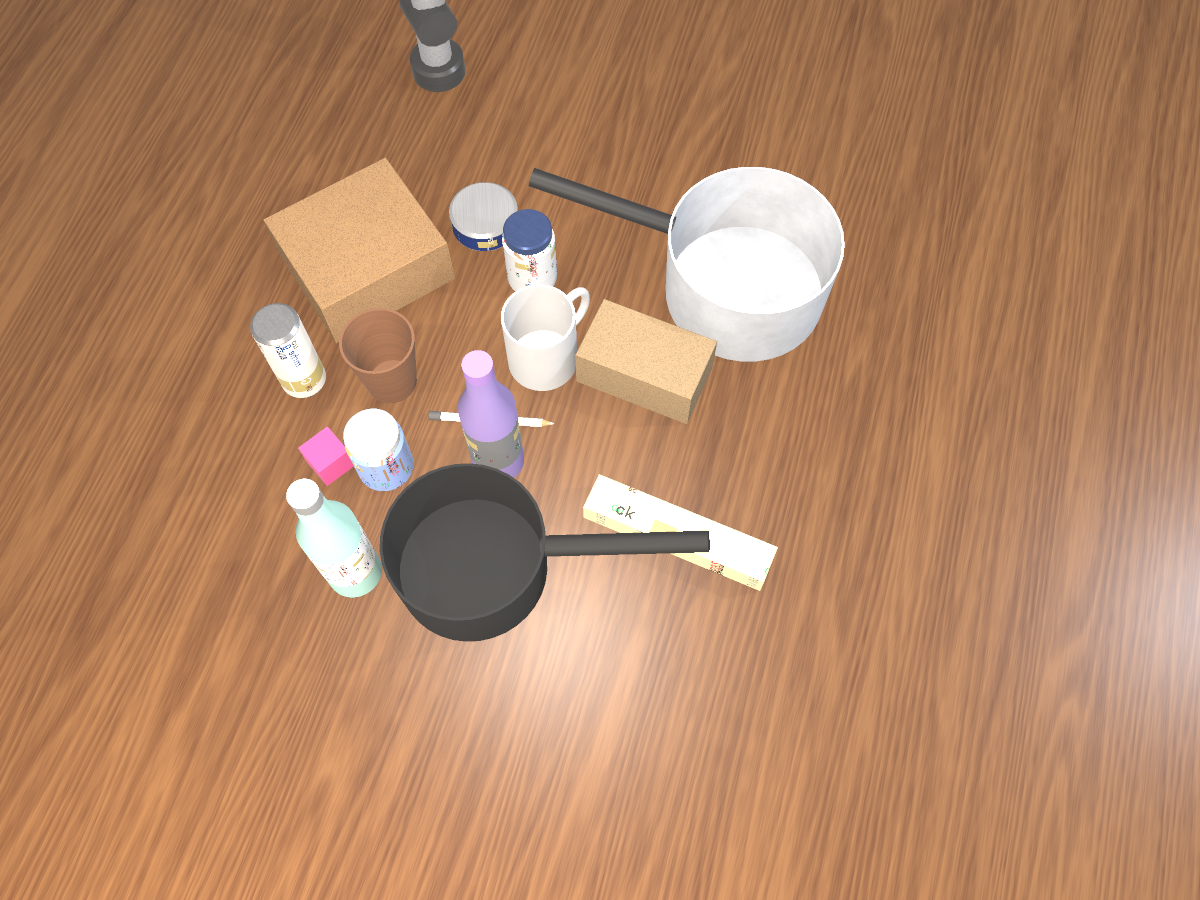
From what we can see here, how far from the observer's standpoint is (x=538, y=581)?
115.5 cm

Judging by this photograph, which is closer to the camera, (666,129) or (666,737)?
(666,737)

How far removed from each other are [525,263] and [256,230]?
1.217 feet

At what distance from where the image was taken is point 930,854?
3.620 ft

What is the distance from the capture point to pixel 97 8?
1558mm

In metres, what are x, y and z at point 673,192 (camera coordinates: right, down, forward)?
(0.094, -0.331, 1.428)

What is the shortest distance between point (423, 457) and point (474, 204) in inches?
13.07

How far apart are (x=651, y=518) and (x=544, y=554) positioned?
137 mm

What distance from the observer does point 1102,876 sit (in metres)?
1.09

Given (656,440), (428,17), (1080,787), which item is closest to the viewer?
(1080,787)

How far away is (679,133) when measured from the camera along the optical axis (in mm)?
1466

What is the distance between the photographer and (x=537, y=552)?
1.23m

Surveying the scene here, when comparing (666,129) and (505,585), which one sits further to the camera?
(666,129)

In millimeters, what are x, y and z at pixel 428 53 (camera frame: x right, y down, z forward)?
(-223, -516, 1447)

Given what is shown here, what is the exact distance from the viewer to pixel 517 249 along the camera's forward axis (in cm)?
127.4

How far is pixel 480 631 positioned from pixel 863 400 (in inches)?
20.54

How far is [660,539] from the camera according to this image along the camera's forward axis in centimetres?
111.4

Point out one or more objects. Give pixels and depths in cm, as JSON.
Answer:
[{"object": "box", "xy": [361, 246], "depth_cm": 130.2}]
